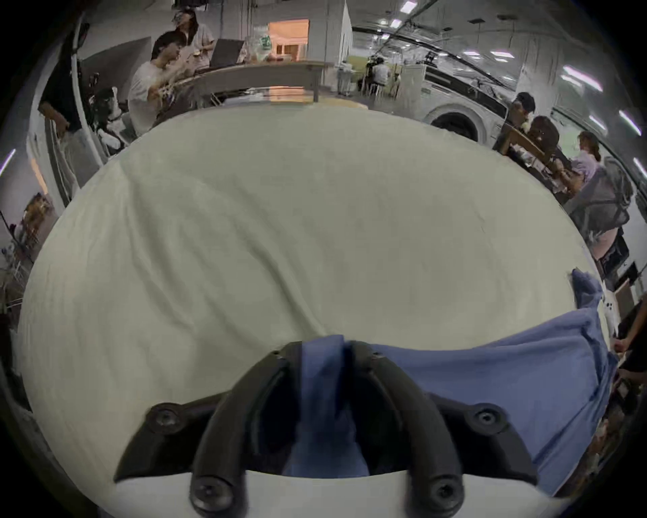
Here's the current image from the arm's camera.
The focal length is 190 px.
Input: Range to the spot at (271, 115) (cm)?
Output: Around 39.1 cm.
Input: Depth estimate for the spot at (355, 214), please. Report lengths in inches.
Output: Depth: 6.9 in.
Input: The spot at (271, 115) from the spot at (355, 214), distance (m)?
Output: 0.426 m
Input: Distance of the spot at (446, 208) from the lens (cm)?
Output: Looks like 19.7 cm.
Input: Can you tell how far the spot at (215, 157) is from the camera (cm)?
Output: I'd say 22.6 cm.
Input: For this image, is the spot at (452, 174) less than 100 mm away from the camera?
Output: No
